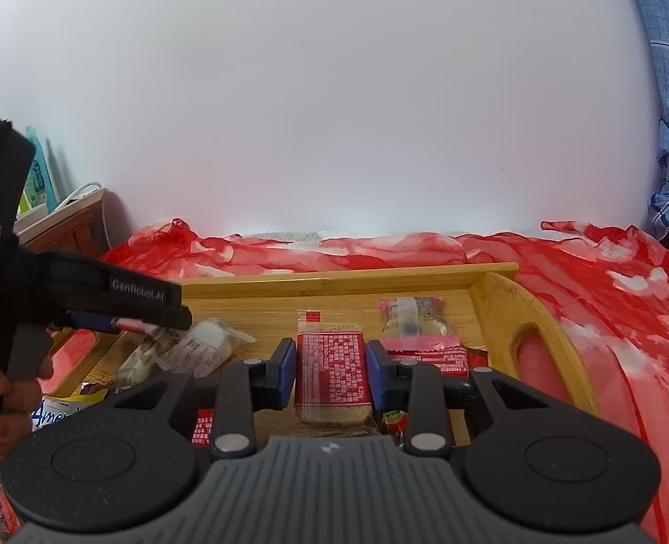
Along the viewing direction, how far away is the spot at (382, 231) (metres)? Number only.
0.482
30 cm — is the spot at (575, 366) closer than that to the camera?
Yes.
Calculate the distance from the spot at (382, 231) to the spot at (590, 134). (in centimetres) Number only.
34.3
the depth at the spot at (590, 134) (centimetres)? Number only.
33.2
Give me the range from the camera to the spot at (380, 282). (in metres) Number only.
0.265
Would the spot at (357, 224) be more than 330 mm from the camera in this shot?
Yes.
